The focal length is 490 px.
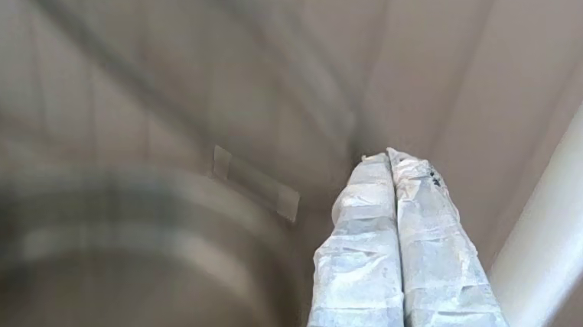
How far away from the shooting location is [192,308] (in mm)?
468

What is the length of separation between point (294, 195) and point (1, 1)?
15.53 inches

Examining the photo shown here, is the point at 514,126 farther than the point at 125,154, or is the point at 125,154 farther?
the point at 125,154

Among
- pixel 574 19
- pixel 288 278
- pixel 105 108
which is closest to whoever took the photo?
pixel 574 19

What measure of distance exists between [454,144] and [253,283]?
22.7cm

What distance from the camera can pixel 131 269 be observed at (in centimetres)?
48.8

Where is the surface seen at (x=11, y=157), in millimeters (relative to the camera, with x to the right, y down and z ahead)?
(-349, -5, 662)

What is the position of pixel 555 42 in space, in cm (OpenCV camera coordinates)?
(19.6, -9.0, 34.8)

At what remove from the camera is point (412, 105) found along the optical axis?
0.415m

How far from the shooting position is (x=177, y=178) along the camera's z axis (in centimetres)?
48.8

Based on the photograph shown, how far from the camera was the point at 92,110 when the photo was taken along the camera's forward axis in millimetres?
596

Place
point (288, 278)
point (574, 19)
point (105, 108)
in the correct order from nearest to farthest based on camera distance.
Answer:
point (574, 19)
point (288, 278)
point (105, 108)

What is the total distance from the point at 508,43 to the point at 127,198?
36.7 cm

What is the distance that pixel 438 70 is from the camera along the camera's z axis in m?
0.395

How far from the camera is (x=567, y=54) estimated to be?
347mm

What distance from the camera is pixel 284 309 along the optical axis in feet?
1.441

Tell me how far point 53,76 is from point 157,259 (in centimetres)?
26.0

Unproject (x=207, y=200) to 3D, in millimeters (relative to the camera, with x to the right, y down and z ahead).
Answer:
(-80, 38, 492)

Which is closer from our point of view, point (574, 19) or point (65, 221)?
point (574, 19)

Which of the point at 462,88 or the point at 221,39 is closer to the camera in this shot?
the point at 462,88

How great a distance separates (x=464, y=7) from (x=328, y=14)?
112mm

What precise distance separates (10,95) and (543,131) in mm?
618

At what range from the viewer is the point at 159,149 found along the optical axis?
574 mm
